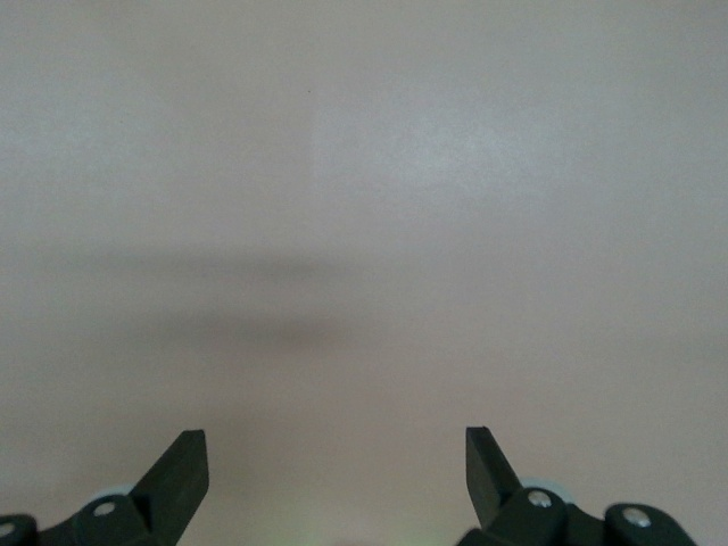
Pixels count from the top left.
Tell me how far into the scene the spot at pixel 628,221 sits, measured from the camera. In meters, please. 0.567
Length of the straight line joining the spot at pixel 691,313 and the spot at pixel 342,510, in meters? 0.560
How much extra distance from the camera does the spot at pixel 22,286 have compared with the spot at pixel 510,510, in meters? 0.490
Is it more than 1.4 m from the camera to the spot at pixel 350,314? Nope.
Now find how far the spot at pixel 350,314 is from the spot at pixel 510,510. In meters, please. 0.493
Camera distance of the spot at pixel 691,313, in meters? 0.586
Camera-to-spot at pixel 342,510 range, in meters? 0.647
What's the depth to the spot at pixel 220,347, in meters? 0.607
